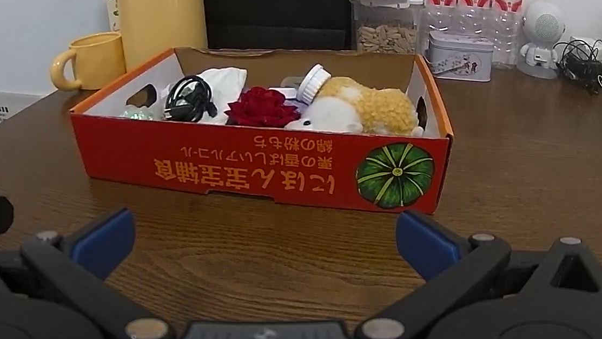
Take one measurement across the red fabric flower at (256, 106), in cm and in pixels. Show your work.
Actual size ~ 6.2 cm
Edge pixels: (228, 105), (297, 109)
Size in the image = sqrt((297 - 228)**2 + (109 - 105)**2) = 69 px
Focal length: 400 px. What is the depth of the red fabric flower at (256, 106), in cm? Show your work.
Distance from the camera = focal length * actual size / size in the image = 400 * 6.2 / 69 = 35.9 cm
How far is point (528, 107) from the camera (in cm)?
48.3
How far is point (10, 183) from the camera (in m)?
0.37
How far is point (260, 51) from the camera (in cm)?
51.7
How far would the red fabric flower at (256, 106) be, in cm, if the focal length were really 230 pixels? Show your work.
Distance from the camera = focal length * actual size / size in the image = 230 * 6.2 / 69 = 20.7 cm
